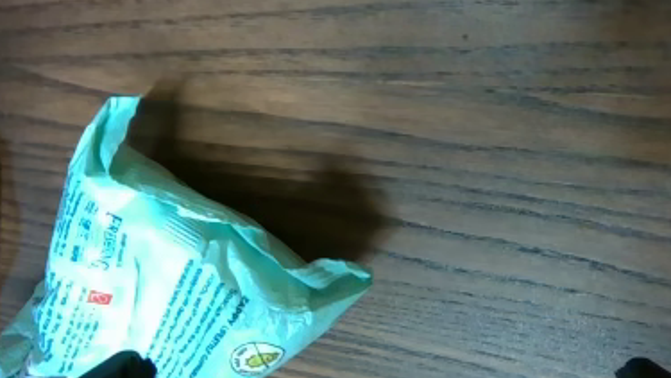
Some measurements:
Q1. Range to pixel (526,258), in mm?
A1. 134

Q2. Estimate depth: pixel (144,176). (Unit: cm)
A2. 13.6

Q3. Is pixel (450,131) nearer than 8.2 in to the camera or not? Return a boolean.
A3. True

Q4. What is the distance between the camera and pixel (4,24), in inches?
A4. 6.5

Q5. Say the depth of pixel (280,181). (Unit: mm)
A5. 152

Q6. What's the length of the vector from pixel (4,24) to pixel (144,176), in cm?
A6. 6.9

